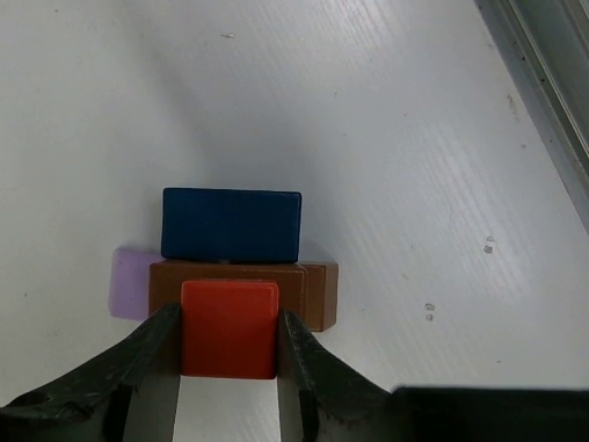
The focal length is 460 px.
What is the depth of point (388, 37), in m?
0.214
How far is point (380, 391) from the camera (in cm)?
8.2
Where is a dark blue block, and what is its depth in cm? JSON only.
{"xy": [231, 224], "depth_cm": 19.3}
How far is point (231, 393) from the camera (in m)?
0.227
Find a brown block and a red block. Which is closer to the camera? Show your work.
Brown block: at (315, 291), depth ≈ 19.2 cm
Red block: at (230, 327), depth ≈ 13.9 cm
Depths: 13.9 < 19.2
Closer: red block
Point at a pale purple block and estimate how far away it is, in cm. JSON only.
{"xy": [130, 282], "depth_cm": 20.5}
